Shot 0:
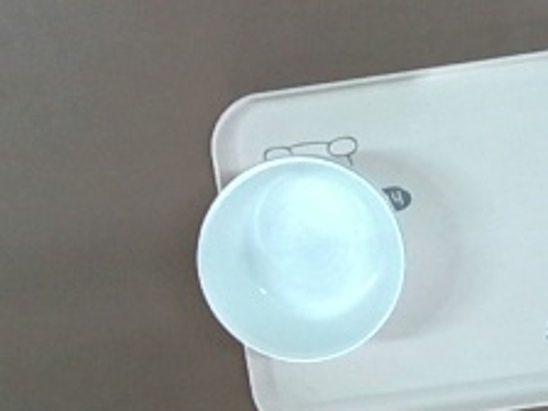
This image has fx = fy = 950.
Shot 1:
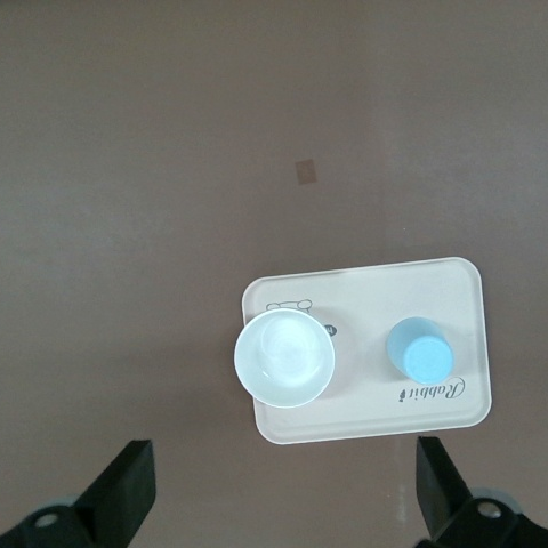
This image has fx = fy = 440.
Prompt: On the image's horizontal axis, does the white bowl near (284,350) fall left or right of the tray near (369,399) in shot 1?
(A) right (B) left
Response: (B)

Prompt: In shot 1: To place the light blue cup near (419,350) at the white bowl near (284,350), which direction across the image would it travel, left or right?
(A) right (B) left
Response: (B)

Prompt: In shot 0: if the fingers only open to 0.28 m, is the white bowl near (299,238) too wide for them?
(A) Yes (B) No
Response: (B)

